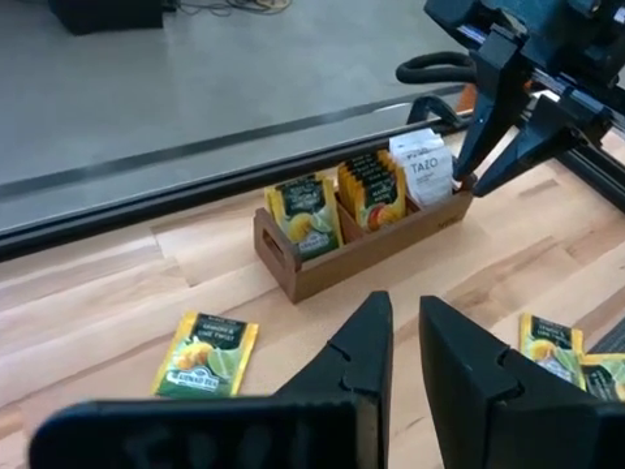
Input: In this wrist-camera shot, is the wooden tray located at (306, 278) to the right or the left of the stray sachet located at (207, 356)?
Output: right
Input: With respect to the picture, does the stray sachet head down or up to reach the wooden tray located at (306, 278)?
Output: up
